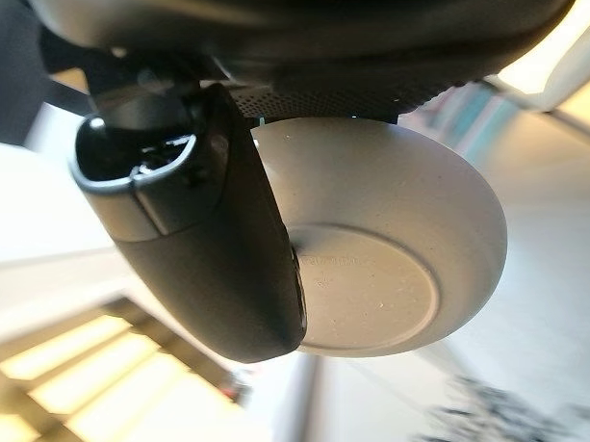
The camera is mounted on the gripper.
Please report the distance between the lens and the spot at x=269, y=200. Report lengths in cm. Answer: 7.3
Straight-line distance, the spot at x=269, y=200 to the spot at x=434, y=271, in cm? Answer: 7.7
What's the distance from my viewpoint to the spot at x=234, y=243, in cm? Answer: 6.5
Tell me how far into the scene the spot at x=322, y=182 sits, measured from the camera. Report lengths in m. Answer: 0.105
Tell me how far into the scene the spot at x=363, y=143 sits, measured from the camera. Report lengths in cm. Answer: 10.4
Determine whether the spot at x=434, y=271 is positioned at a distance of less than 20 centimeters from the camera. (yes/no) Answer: yes
